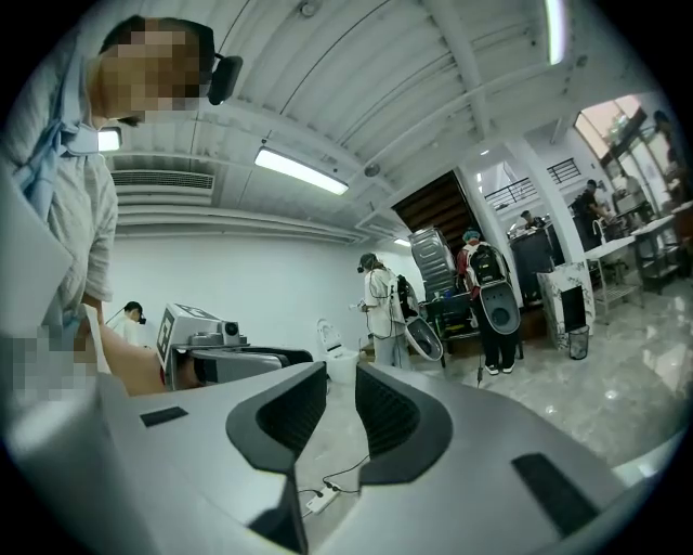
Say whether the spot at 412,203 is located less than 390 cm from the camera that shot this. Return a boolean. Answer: True
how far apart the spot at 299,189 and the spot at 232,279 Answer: 155 cm
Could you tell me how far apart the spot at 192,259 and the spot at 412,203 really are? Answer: 369 cm
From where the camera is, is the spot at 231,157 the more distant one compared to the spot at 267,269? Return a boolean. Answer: False
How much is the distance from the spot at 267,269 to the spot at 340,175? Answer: 172 cm
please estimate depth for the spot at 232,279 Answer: 195 cm
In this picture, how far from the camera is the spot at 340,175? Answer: 202 cm
